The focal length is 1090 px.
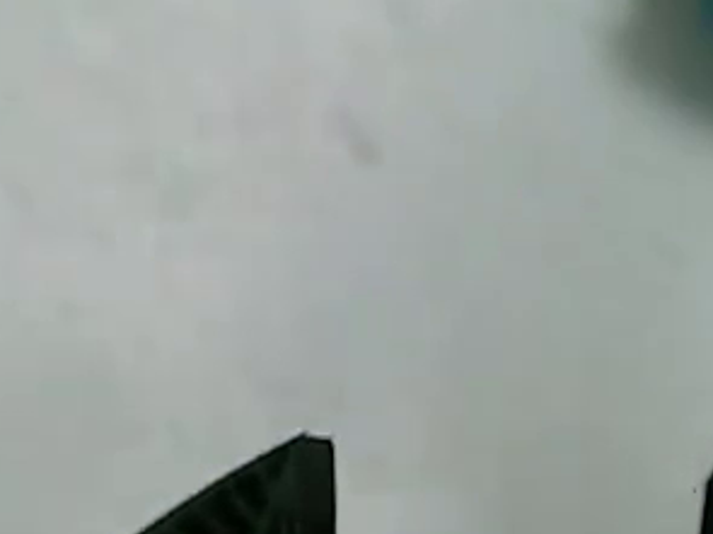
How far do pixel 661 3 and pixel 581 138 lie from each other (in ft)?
0.084

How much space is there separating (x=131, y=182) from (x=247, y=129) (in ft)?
0.071

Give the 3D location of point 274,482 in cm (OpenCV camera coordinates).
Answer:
(-0.9, 2.3, 11.8)

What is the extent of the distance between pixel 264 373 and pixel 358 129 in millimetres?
44

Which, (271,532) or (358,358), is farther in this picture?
(358,358)

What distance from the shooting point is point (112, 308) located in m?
0.187

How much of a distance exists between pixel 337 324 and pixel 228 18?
0.055 meters

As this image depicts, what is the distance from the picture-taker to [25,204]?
0.615 feet

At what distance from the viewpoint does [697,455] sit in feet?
0.596

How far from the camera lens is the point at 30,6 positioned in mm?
187

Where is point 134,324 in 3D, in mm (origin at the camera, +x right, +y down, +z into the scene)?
(-38, 10, 187)

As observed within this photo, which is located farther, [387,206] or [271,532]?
[387,206]

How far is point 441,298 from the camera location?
0.184m

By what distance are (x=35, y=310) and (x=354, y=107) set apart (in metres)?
0.064

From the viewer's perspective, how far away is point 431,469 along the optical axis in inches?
7.25

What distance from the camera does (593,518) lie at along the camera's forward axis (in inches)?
7.19

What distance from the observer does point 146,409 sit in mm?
187

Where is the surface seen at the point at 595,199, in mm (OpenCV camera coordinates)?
(40, -11, 182)

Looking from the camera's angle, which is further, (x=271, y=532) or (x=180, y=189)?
(x=180, y=189)

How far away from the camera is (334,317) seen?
7.28 inches

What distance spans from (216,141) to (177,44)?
0.017m
